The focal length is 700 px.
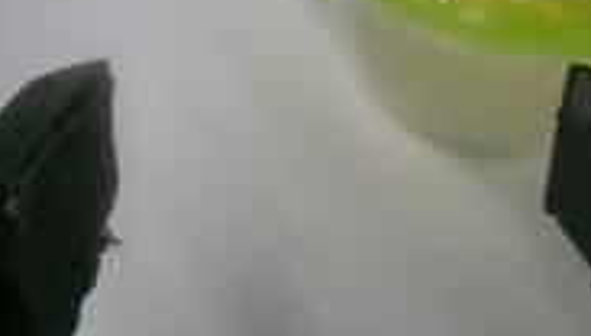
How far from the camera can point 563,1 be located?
137mm

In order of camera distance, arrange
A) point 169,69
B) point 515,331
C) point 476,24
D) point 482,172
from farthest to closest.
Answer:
point 169,69, point 482,172, point 515,331, point 476,24

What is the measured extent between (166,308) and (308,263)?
0.035 metres

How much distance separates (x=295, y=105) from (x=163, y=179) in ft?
0.139

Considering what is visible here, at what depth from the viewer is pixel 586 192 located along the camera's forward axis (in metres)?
0.094

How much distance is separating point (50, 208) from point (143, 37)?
0.494 feet

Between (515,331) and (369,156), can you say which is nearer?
(515,331)

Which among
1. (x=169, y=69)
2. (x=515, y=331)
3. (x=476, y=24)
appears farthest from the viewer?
(x=169, y=69)

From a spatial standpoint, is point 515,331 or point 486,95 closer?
point 515,331

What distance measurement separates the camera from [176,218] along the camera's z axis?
7.16 inches

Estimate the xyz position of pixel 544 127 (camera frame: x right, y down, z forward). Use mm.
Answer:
(66, -11, 191)

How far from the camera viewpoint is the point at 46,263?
73mm

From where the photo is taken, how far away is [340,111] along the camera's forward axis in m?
0.197

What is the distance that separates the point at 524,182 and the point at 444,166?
2.0 cm

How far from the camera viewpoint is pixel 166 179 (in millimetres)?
188

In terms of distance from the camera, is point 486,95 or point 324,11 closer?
point 486,95

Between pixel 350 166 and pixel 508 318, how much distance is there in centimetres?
5.3

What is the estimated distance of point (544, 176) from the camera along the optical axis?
184mm

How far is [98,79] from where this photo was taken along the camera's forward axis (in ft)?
0.295

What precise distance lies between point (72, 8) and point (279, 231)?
0.351 feet

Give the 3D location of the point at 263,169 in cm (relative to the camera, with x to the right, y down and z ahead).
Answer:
(-0.9, 0.0, 18.8)

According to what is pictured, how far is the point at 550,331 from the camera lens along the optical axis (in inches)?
6.42

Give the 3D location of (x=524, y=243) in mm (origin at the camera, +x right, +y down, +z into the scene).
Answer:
(55, 18, 174)
